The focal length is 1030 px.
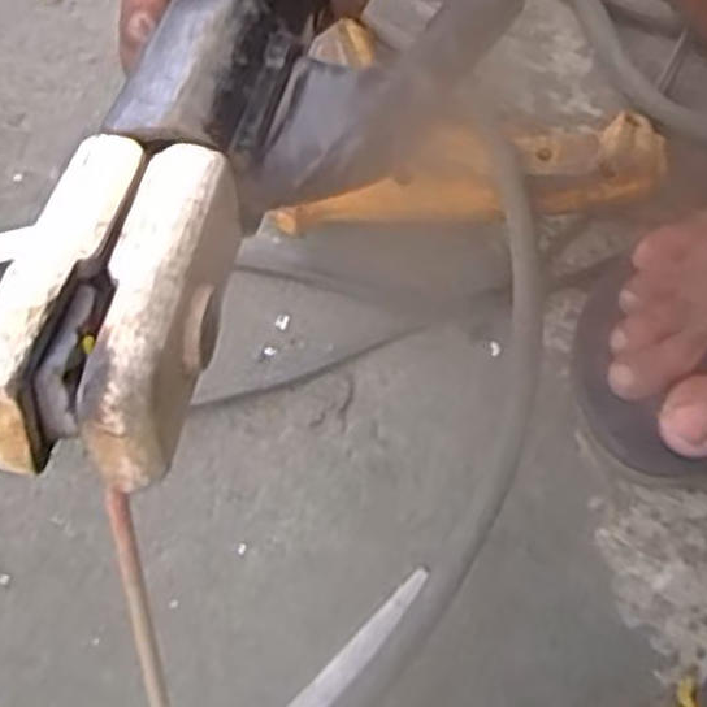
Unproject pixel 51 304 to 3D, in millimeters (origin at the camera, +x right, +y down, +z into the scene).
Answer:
(-50, -9, 176)

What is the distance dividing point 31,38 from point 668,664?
50.1cm

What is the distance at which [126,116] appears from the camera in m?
0.205

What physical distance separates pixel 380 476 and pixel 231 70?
0.287 metres

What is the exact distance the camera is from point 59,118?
591 millimetres

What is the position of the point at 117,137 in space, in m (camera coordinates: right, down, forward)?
(-0.046, -0.043, 0.202)

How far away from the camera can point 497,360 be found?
1.595ft

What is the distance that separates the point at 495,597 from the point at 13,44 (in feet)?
1.440

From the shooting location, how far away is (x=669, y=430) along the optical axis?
0.434m

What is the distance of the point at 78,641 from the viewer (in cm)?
46.1

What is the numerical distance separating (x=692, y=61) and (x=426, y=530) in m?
0.286

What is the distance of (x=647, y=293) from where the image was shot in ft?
1.510

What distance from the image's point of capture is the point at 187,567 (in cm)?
46.7

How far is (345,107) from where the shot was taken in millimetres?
216

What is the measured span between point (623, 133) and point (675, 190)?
0.049m

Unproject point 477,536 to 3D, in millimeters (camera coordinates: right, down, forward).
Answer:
(50, 71, 422)

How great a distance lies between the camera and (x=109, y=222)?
0.188 metres

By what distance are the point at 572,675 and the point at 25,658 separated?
225 mm
